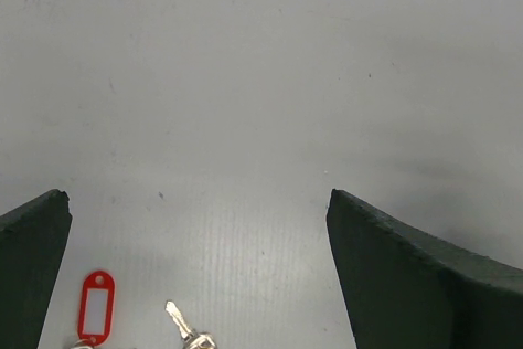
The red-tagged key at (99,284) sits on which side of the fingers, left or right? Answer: Left, judging by the image.
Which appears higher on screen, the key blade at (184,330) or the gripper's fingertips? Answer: The gripper's fingertips are higher in the photo.
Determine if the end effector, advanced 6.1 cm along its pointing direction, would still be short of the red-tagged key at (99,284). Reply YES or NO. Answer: NO.
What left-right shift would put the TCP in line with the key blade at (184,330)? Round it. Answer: Maybe 1 cm left.
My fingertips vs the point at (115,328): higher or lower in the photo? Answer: In the photo, the fingertips appear higher than the point at (115,328).
